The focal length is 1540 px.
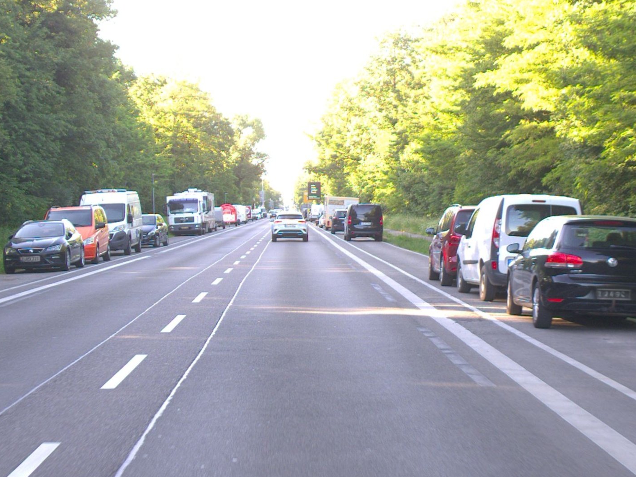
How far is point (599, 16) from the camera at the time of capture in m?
44.5

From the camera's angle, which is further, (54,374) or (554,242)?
(554,242)

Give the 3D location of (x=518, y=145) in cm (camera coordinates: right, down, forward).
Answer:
(816, -378, 6273)

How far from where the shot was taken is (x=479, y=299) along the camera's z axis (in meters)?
25.4

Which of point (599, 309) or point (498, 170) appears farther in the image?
point (498, 170)

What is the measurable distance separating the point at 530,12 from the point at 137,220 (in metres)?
20.3

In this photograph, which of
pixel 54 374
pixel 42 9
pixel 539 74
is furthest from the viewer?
pixel 42 9

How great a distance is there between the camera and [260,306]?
914 inches

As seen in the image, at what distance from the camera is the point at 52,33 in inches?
2896

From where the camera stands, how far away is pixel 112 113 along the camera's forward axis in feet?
259

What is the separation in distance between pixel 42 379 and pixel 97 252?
32071 mm

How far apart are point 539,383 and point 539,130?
47.6 meters

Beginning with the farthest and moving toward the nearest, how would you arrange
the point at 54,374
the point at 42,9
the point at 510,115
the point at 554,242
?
the point at 42,9
the point at 510,115
the point at 554,242
the point at 54,374

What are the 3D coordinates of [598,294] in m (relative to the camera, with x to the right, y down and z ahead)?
(3.48, 0.68, 19.15)

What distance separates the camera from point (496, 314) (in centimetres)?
2187

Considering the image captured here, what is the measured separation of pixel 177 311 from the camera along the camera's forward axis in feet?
72.8

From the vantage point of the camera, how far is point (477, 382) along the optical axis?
13.3 metres

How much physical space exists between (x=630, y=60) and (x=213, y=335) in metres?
27.8

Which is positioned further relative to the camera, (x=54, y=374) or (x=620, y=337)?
(x=620, y=337)

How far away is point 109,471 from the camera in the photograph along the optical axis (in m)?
8.78

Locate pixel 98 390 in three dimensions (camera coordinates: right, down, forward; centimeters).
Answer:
(-181, 124, 1267)

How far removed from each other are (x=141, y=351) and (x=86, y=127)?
64.5 metres

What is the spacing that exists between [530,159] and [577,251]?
140 ft
